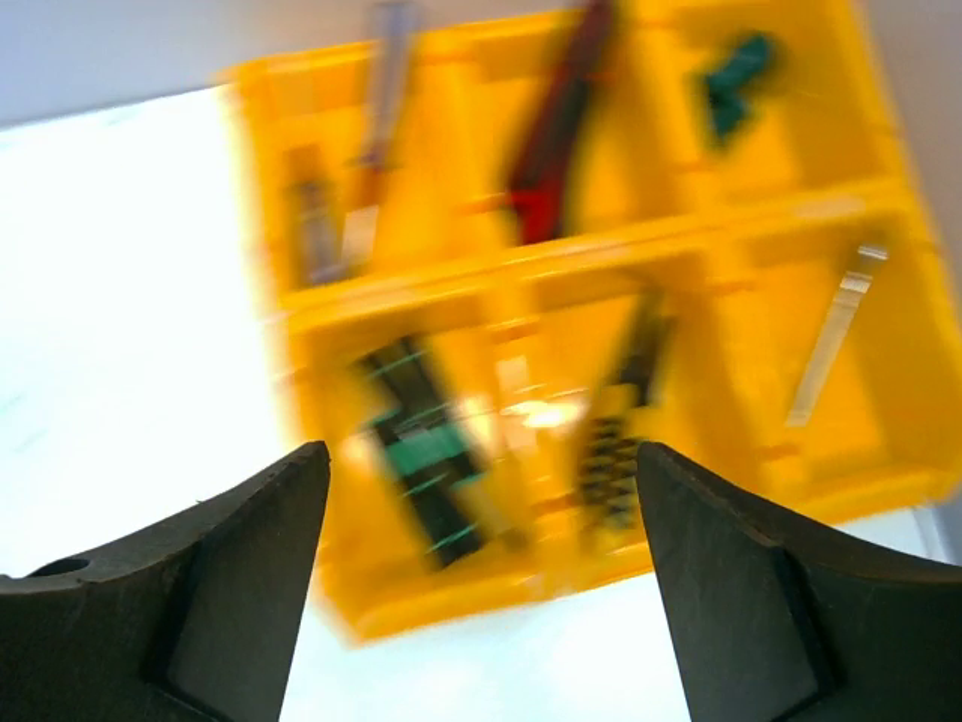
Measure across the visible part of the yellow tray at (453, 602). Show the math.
Actual size ≈ 35.4 cm
Edge pixels: (286, 343), (915, 195)
Size in the image = sqrt((915 - 286)^2 + (343 - 195)^2) = 646 px
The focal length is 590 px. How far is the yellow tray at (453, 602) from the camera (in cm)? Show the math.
Depth = focal length * actual size / size in the image = 590 * 35.4 / 646 = 32.3 cm
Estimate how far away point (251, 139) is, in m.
0.322
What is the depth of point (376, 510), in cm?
35.8
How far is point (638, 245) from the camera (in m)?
0.315
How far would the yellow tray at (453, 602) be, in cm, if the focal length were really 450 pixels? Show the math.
Depth = focal length * actual size / size in the image = 450 * 35.4 / 646 = 24.7 cm
